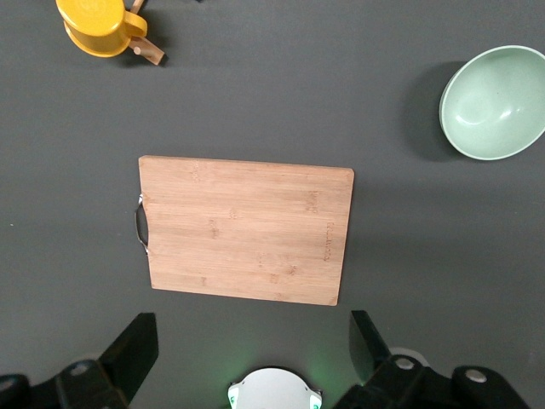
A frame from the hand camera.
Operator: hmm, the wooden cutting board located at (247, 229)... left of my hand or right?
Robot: To center on the wooden cutting board, the arm must translate left.
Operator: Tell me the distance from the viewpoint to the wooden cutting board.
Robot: The camera sees the wooden cutting board at a depth of 53.1 cm.
